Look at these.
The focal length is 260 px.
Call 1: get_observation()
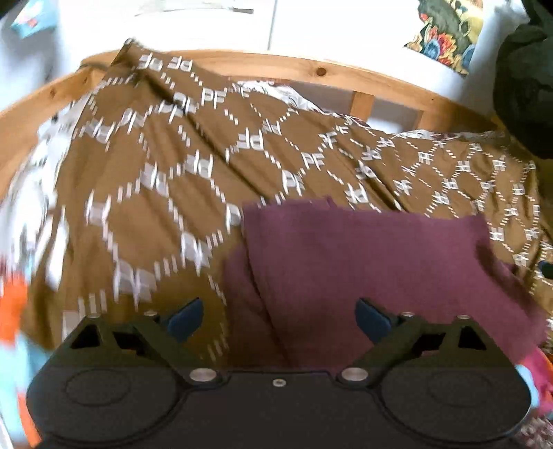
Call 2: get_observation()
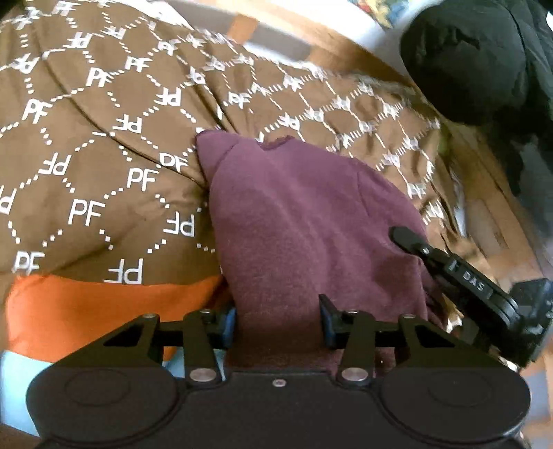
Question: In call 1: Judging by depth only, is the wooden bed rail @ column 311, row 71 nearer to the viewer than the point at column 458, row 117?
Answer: Yes.

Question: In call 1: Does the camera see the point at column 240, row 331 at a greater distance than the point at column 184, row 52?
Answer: No.

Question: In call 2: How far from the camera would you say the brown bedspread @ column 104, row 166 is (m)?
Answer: 0.209m from the camera.

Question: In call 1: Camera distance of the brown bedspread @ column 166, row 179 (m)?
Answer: It's 0.227m away.

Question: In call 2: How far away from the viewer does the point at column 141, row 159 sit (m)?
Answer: The depth is 0.239m.

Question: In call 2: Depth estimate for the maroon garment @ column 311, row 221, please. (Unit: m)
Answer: It's about 0.196m away.

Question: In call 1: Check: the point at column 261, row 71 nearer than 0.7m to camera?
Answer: Yes.

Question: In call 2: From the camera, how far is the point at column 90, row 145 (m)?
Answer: 0.203m.

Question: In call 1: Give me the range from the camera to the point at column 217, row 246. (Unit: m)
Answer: Roughly 0.249m.

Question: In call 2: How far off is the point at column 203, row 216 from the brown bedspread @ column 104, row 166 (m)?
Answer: It's about 0.121m.

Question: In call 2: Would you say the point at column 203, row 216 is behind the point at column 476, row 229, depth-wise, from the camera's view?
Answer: No.

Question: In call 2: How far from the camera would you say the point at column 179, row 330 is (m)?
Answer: I'd estimate 0.091m.

